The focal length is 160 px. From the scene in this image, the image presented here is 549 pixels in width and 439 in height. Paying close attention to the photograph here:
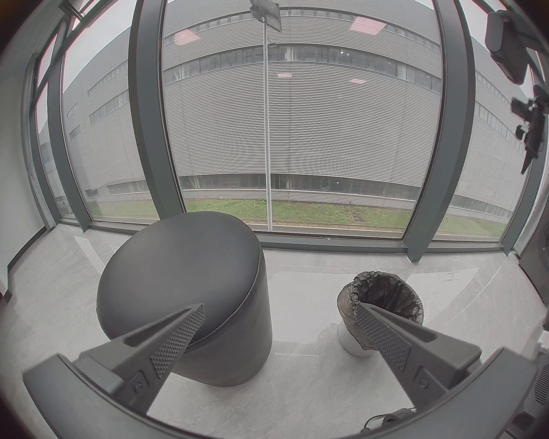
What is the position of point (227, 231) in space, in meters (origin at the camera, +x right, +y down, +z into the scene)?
(-0.088, 0.023, 0.293)

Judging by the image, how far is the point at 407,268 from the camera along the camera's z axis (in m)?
0.72

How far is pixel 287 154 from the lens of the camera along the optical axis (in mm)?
731

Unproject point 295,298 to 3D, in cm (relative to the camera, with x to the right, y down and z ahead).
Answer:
(9.0, 33.6, 64.3)

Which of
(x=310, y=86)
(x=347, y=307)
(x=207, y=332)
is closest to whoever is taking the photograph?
(x=207, y=332)

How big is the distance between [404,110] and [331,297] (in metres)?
0.93

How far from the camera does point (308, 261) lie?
2.691ft

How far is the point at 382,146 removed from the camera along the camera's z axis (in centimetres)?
64.0

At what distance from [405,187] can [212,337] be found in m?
1.01

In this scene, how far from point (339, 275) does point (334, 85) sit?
0.88m

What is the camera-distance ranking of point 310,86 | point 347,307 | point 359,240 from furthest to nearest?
point 359,240 > point 310,86 > point 347,307

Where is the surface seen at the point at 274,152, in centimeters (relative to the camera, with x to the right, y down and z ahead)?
(0.1, -31.6, 73.5)

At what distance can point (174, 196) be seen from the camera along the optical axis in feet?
2.79

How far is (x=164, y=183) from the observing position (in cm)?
76.8

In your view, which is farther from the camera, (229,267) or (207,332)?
(229,267)

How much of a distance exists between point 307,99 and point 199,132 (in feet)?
1.76

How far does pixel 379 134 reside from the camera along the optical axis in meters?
0.61

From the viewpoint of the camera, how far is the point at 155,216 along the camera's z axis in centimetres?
101.2

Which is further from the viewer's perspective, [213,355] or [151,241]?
[151,241]

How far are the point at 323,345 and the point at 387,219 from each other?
0.76 m

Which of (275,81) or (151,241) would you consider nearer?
(151,241)

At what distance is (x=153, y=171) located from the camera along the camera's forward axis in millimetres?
686

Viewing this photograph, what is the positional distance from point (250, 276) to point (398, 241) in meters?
1.04
